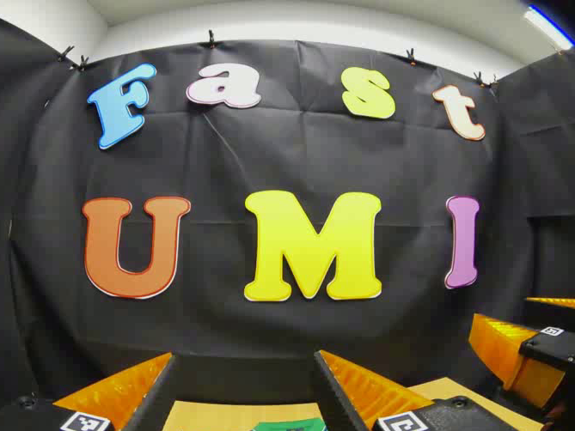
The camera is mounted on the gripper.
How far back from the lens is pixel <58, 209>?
0.558 metres.
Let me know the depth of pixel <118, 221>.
0.605 metres.
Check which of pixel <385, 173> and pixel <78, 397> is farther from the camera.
Pixel <385, 173>.
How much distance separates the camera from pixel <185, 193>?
0.648 metres.
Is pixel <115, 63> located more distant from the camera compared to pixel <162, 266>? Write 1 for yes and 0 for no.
1
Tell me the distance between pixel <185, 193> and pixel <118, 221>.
0.195 metres.
